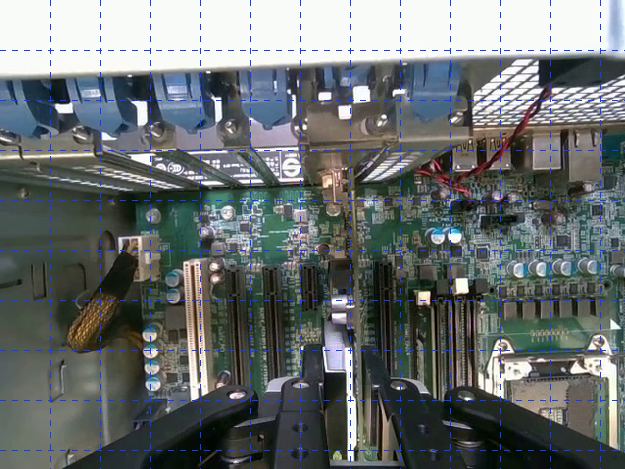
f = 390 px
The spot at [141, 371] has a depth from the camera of 21.9 centimeters.
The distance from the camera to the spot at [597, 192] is 21.5 centimeters.
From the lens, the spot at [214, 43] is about 6.1 centimeters away.
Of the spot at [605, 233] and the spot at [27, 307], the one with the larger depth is the spot at [605, 233].
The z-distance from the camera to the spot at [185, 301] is 21.1 centimeters.
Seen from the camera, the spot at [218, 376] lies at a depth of 21.4 centimeters.
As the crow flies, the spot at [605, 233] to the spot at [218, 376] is 23.3 centimeters.
